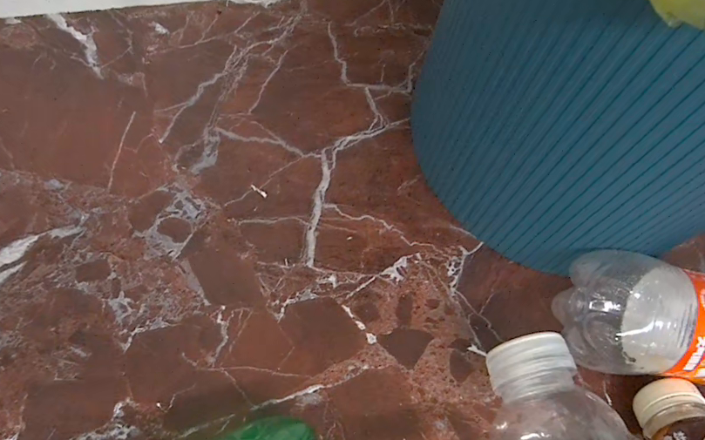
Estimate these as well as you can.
Prompt: If you stretched a string from the spot at pixel (175, 349) straight to the spot at pixel (274, 155), how long would it be in m? Return JSON.
Response: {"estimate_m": 0.140}

Prompt: Looking at this photo, would you say the spot at pixel (594, 324) is nearer to the camera than the spot at pixel (272, 44)? Return JSON.
Response: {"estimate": true}

Prompt: In this picture, how far from the camera is the spot at pixel (175, 349) in m? Return JSON.
Response: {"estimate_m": 0.312}

Prompt: What is the depth value of the spot at pixel (128, 290) in m? Return JSON.
Response: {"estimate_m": 0.322}

Prompt: What's the range from the camera to the spot at pixel (274, 155) in m? Return JSON.
Response: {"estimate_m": 0.391}

Prompt: What's the range from the camera to the spot at pixel (481, 378) in m? Return JSON.
Response: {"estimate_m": 0.350}

Prompt: How far is the spot at pixel (448, 342) to the spot at pixel (128, 290) in m? Return JSON.
Response: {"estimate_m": 0.190}

Prompt: How far is the spot at pixel (448, 342) from where the picture was taken in m? Return JSON.
Response: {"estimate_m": 0.355}

